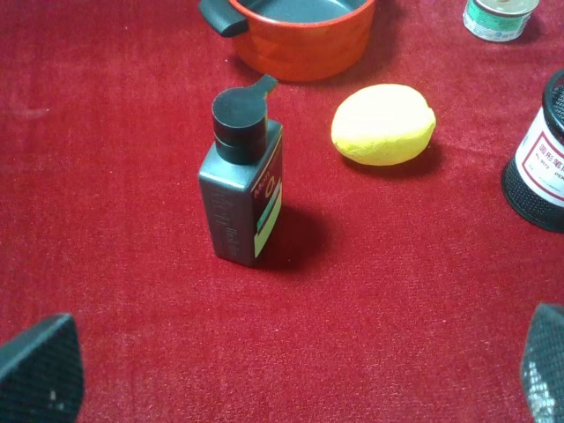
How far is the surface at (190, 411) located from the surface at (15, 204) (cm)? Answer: The distance is about 21.9 cm.
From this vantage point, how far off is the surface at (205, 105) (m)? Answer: The depth is 0.486 m.
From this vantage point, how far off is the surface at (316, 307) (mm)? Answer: Approximately 379 mm.
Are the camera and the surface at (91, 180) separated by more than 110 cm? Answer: no
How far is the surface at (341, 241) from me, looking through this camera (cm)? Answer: 40.8 cm from the camera.
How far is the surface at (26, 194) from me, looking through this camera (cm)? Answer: Close to 43.4 cm.
